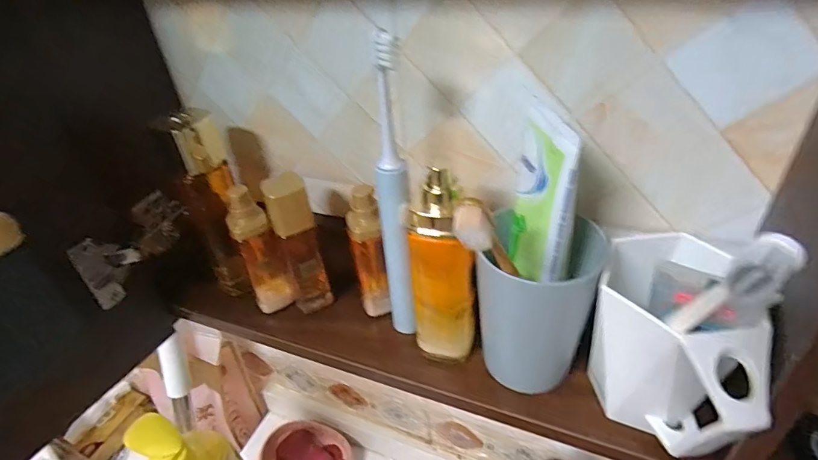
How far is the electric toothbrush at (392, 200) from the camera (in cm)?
29.2
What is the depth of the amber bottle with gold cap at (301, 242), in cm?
36.5
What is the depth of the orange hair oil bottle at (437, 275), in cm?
30.6
